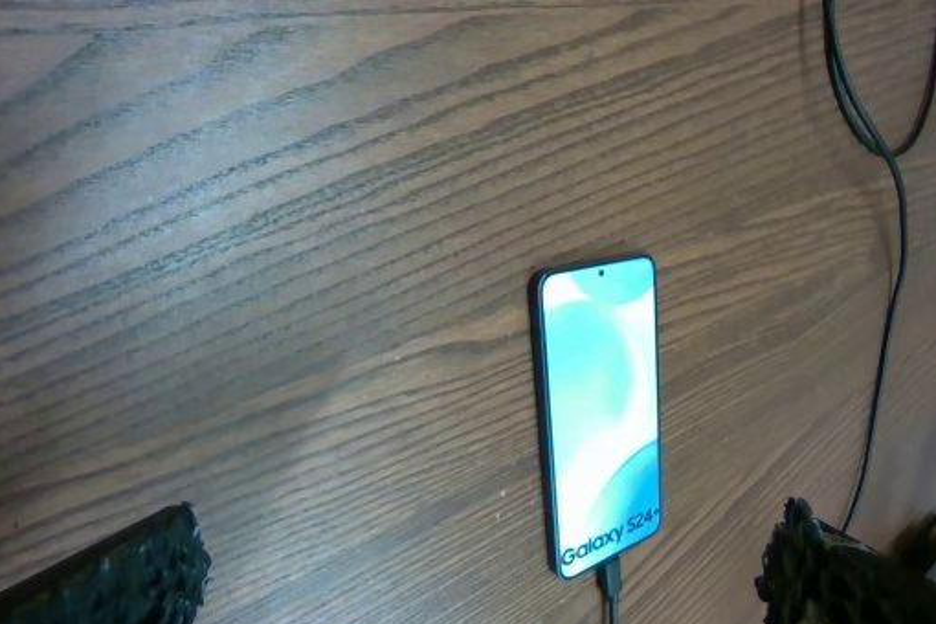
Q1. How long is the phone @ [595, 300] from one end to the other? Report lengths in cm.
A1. 15.5 cm.

